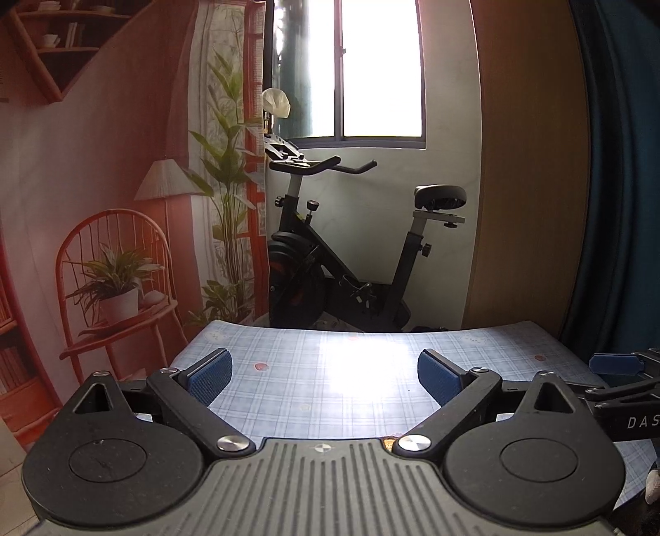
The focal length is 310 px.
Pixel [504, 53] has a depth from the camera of 56.2 cm.
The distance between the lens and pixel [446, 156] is 129.7 cm.
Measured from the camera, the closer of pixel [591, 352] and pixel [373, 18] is pixel [591, 352].
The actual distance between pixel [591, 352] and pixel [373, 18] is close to 227.4 cm.
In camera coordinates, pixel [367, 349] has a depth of 63.4 cm.
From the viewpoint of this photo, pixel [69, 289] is 58.7 cm away.
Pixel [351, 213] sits 157.8 cm from the camera.
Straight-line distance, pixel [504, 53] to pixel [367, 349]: 86.2 cm.
